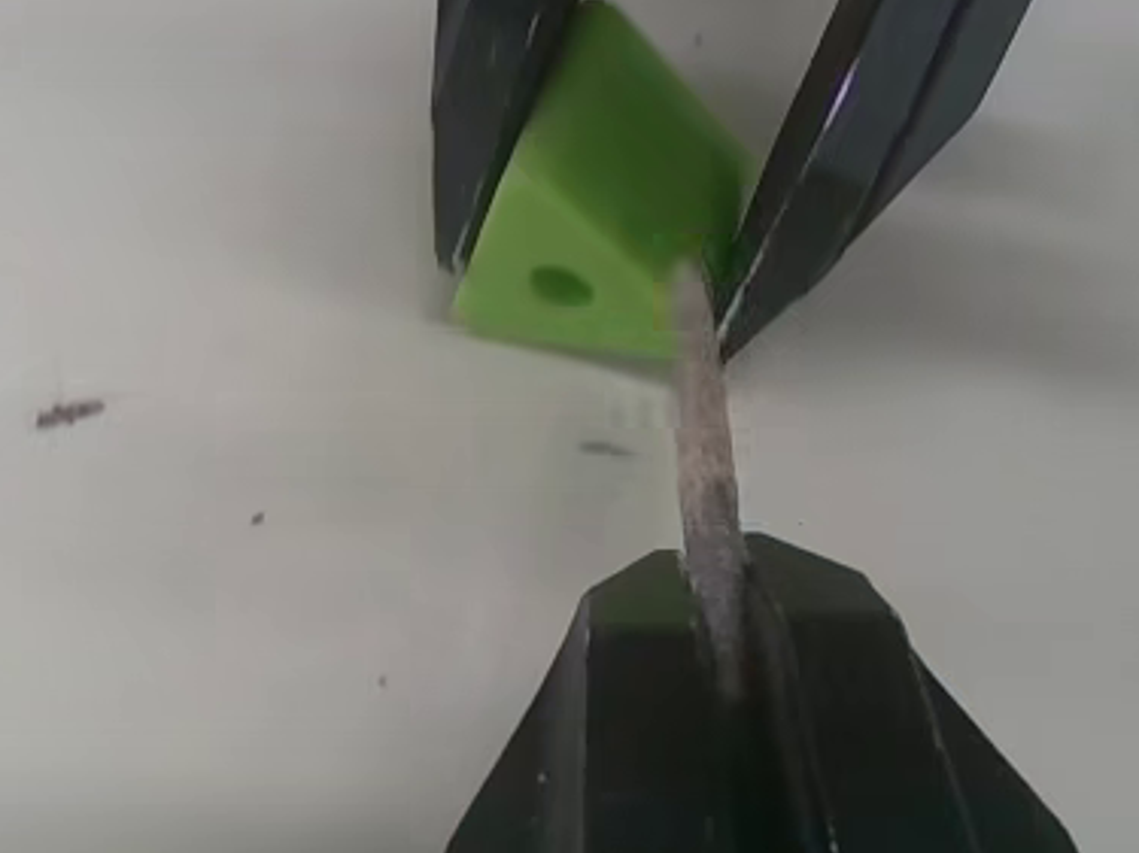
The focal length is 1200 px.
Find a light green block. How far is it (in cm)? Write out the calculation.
Pixel: (621, 186)
Edges: (557, 344), (677, 75)
Size in pixels = sqrt((677 - 557)^2 + (344 - 75)^2) = 295 px
True size: about 3.4 cm
Distance from the camera = focal length * true size / size in pixels = 1200 * 3.4 / 295 = 13.8 cm
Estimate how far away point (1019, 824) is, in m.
0.07
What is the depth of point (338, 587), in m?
0.13
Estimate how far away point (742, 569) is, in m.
0.09
